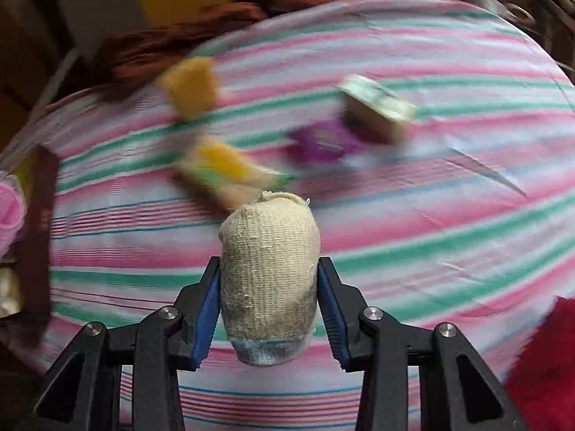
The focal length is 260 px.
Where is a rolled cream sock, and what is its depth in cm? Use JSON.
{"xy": [269, 271], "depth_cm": 9.0}
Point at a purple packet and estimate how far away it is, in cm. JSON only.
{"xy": [322, 144], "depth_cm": 20.5}
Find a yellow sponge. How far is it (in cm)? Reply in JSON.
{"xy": [191, 89], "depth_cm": 25.0}
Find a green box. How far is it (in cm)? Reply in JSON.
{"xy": [377, 108], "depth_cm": 20.7}
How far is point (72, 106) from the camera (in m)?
0.419
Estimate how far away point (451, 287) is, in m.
0.155
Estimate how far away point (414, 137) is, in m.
0.218
